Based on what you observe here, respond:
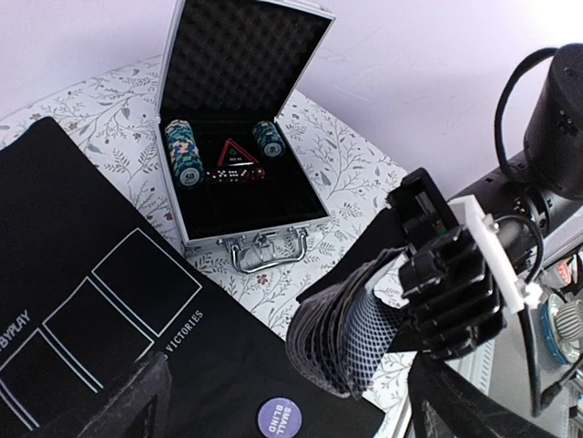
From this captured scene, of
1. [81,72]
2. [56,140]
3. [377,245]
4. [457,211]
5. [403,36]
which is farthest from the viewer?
[403,36]

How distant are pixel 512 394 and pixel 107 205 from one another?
0.70m

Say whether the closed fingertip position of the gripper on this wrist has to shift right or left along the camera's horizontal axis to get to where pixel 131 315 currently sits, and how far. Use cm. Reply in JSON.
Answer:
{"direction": "left", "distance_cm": 15.5}

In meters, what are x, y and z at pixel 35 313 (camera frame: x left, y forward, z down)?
(0.249, 0.225, 0.097)

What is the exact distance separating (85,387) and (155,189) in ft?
0.83

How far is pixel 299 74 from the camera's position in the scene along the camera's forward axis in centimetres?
43.5

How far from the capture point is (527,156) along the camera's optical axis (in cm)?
13.4

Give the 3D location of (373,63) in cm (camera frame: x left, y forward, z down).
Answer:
(-18.5, 60.9, -33.2)

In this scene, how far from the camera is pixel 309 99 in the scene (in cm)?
67.4

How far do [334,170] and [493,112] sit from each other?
0.38 metres

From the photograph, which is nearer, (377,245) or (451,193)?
(377,245)

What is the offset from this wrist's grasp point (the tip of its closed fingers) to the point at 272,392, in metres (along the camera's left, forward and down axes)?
(0.017, 0.188, 0.129)

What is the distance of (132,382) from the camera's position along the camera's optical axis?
0.228 ft

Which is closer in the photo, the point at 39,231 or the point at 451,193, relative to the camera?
the point at 39,231

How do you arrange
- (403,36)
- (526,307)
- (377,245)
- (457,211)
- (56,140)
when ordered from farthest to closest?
(403,36) > (56,140) > (377,245) > (457,211) > (526,307)

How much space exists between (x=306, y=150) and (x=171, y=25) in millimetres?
322

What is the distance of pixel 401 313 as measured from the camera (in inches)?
6.27

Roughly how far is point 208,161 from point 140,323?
9.61 inches

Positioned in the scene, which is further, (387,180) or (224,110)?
(387,180)

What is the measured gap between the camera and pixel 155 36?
0.52 meters

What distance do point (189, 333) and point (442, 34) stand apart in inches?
26.24

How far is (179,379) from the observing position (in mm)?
256

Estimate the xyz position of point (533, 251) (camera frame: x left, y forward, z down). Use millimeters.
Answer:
(-147, 145, 22)

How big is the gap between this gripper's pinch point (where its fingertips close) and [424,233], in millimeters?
96

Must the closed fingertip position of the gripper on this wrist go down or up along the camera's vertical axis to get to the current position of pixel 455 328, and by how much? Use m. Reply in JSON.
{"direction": "up", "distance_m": 0.021}

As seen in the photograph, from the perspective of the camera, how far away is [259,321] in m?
0.32

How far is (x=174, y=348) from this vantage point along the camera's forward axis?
270 mm
